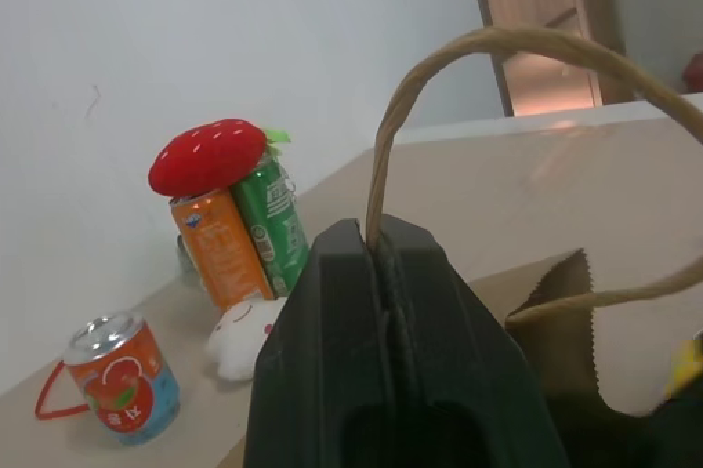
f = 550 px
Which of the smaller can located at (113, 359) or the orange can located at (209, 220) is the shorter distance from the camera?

The smaller can, I think.

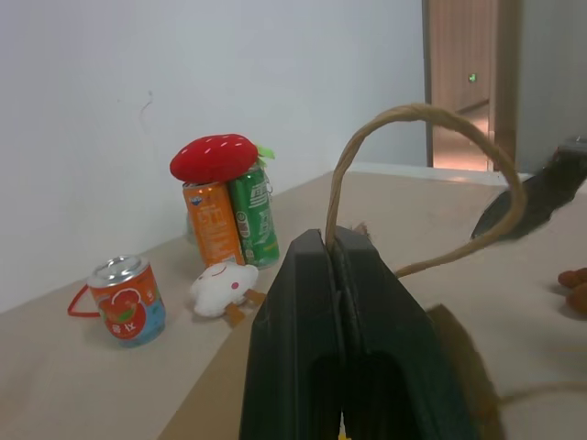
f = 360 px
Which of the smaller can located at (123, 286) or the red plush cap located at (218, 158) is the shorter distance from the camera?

The smaller can, I think.

